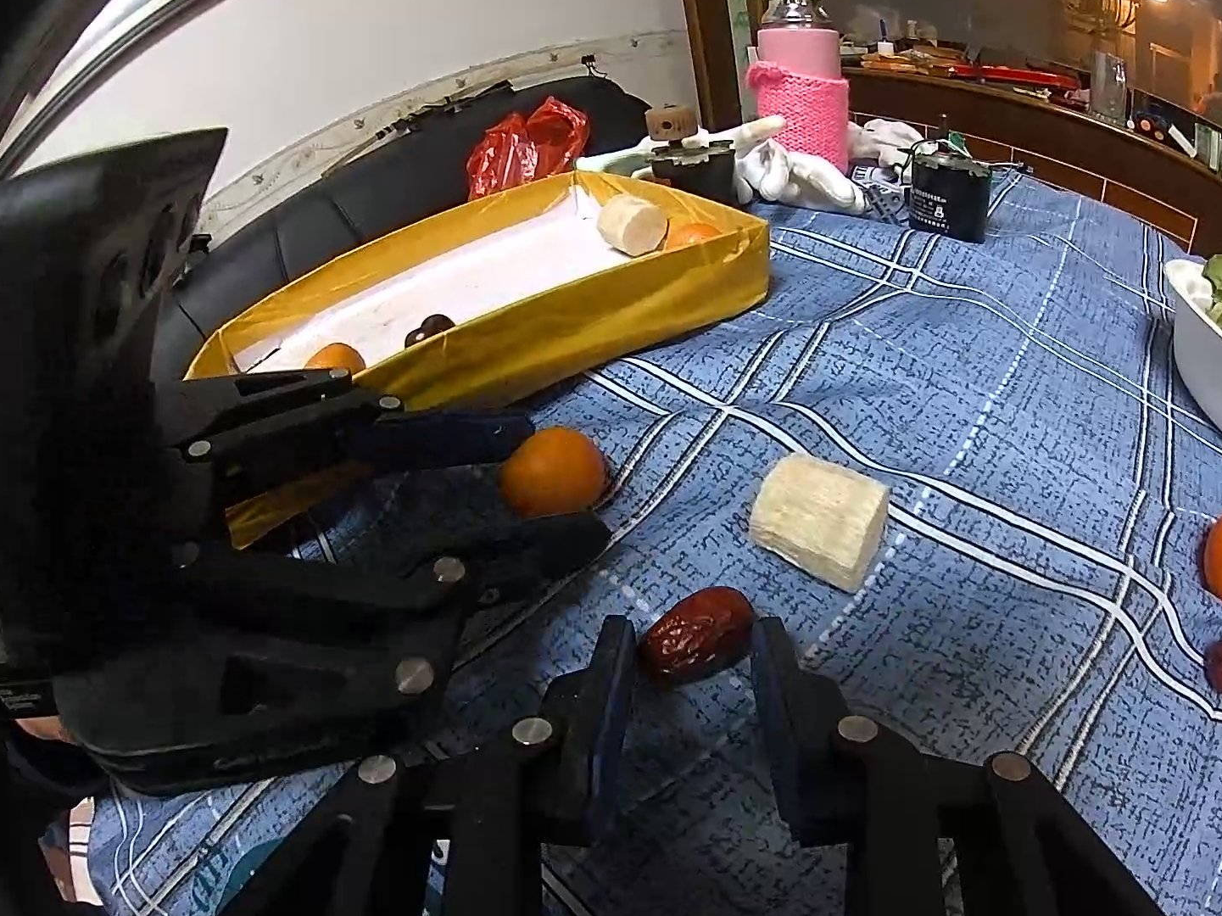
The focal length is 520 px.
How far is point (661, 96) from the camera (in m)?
1.34
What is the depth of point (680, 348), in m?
0.22
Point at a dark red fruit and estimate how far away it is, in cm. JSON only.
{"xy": [700, 635], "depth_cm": 11.9}
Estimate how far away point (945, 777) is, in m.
0.07
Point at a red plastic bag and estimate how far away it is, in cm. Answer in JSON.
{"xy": [516, 153], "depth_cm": 72.8}
